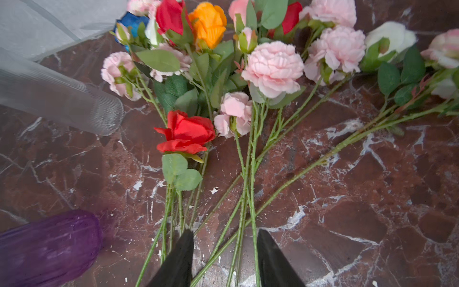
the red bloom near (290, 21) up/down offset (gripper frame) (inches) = 5.3 up
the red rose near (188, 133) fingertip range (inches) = 6.1
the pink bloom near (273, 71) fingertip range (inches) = 6.5
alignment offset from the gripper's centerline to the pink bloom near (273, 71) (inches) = 2.3 to the right and 2.9 up
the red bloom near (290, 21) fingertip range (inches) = 11.5
